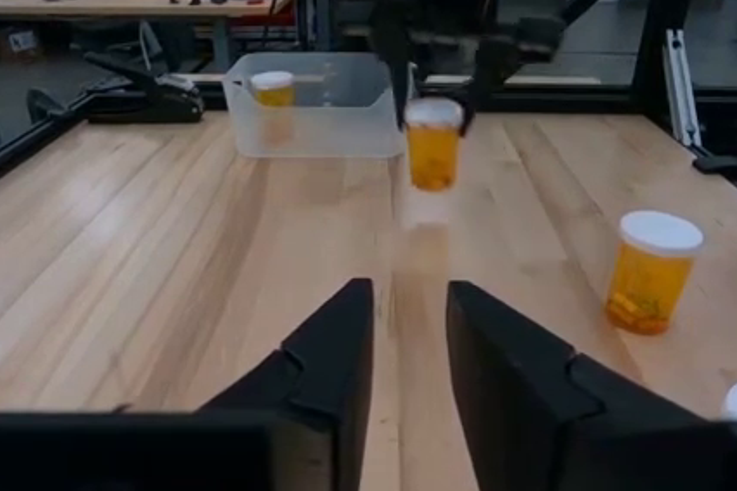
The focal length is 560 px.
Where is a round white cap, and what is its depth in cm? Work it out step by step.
Position in the image: (431, 113)
Opposite edges: (405, 110), (462, 113)
Size in the image = √((462 − 405)² + (113 − 110)²) = 57 px
Real size ≈ 4.5 cm
Depth = focal length × real size ÷ size in the image = 560 × 4.5 ÷ 57 = 44.2 cm
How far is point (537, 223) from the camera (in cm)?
47.6
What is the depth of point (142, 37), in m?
2.970
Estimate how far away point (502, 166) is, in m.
0.582
